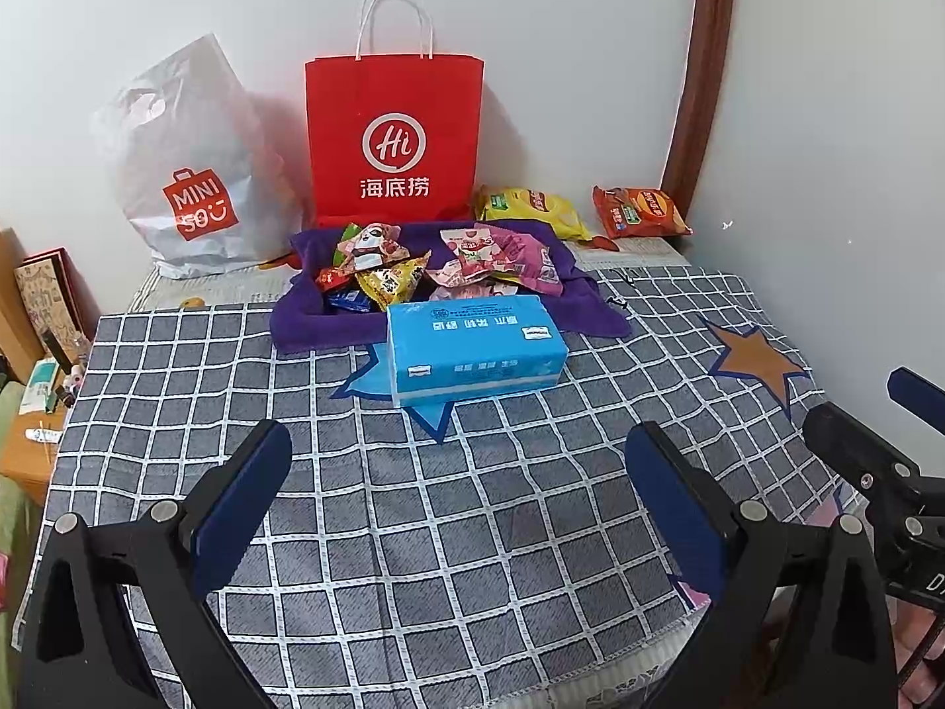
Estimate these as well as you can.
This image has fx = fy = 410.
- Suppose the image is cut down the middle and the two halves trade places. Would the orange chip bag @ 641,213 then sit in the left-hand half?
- Yes.
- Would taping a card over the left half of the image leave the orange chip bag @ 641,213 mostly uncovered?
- Yes.
